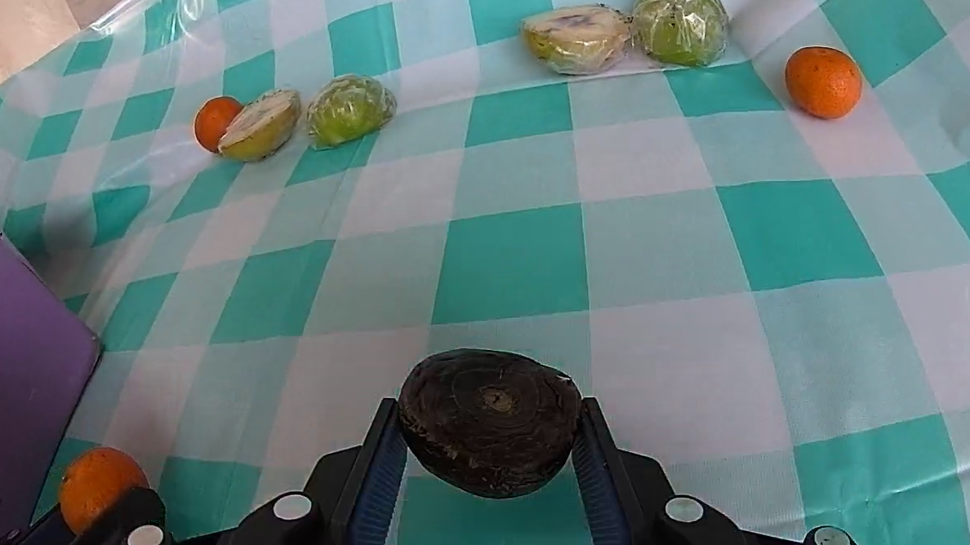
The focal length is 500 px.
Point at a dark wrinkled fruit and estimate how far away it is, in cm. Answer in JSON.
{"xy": [488, 420], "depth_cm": 10.6}
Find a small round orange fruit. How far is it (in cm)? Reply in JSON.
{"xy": [824, 81], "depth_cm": 18.5}
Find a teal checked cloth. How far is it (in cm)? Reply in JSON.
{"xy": [874, 321], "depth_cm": 13.4}
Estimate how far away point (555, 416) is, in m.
0.107
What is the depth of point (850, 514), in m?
0.101
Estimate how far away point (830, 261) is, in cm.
15.3
